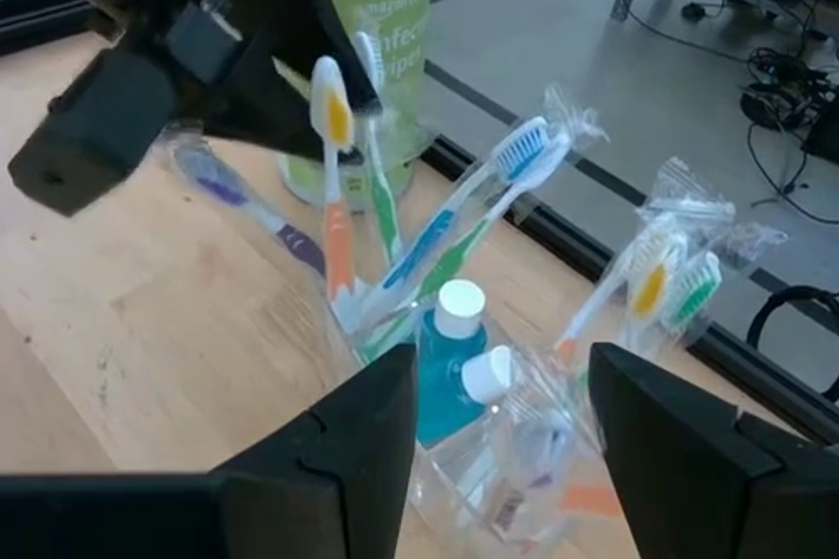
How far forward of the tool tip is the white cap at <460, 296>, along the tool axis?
The white cap at <460, 296> is 14.3 cm ahead.
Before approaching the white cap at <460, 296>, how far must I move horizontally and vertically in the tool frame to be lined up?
Move 0.6 cm to the left and 4.7 cm down.
